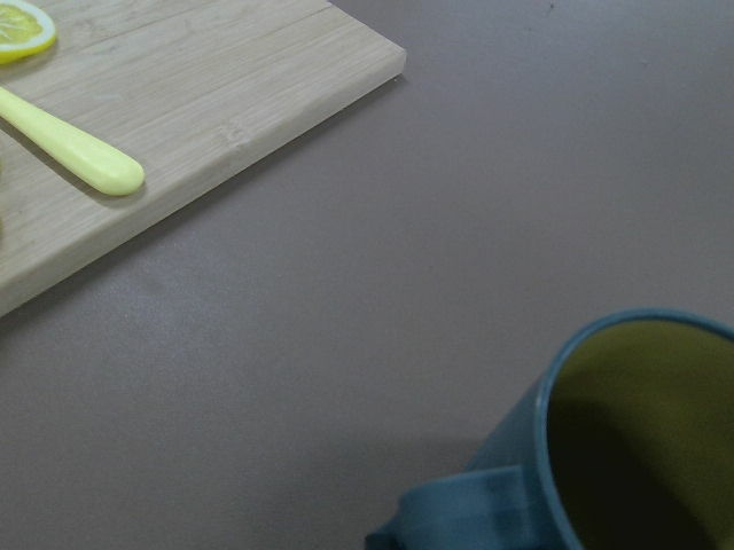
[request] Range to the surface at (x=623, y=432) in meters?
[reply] ~0.165 m
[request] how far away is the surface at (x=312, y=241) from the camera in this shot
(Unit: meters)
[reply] ~0.258 m
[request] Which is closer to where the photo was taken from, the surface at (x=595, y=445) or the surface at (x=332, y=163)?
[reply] the surface at (x=595, y=445)
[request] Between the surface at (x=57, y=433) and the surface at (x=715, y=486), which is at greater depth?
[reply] the surface at (x=57, y=433)
